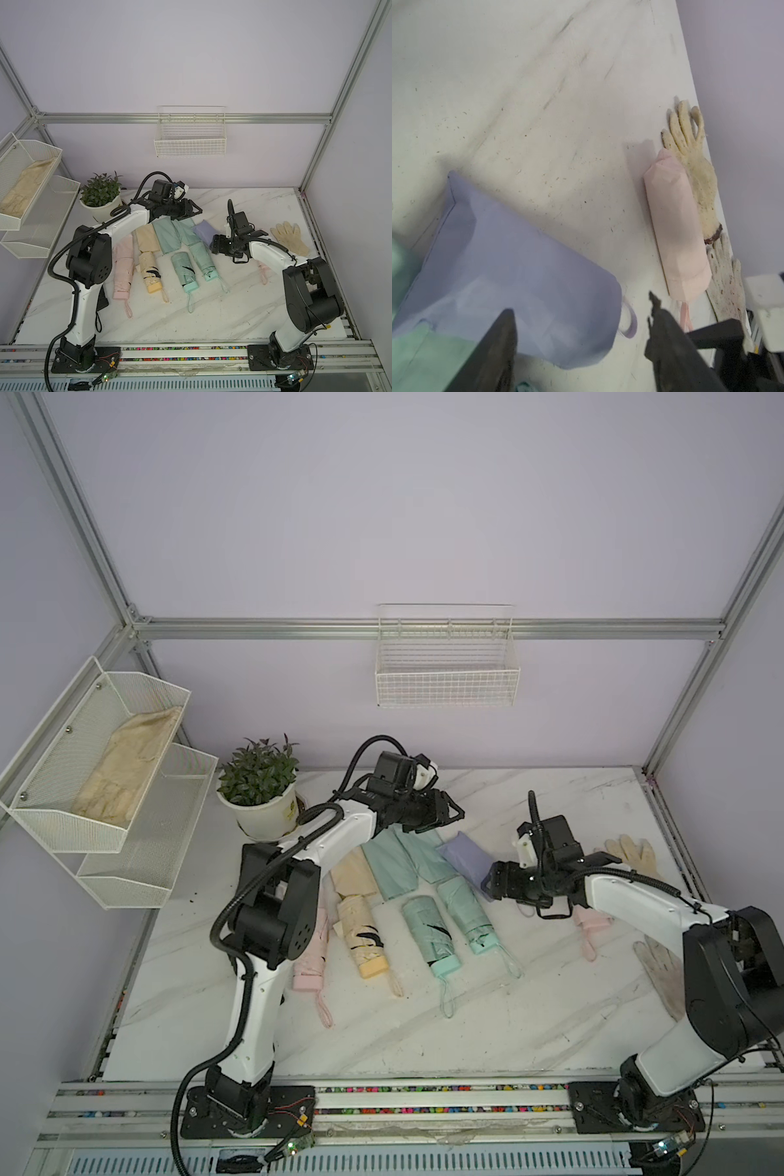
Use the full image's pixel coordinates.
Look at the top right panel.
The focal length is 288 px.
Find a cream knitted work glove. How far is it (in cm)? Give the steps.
Pixel: (692, 159)
Endpoints: (675, 99), (707, 242)
Size in pixels = √((707 − 675)² + (242 − 99)²) = 147 px
Physical size ≈ 22.4 cm
Depth = focal length × physical size / size in pixels = 288 × 22.4 / 147 = 43.9 cm
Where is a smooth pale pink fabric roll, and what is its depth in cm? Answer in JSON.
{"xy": [674, 230], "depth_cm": 34.9}
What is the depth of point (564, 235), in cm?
26.2
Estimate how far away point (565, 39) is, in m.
0.29
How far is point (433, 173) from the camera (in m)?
0.19
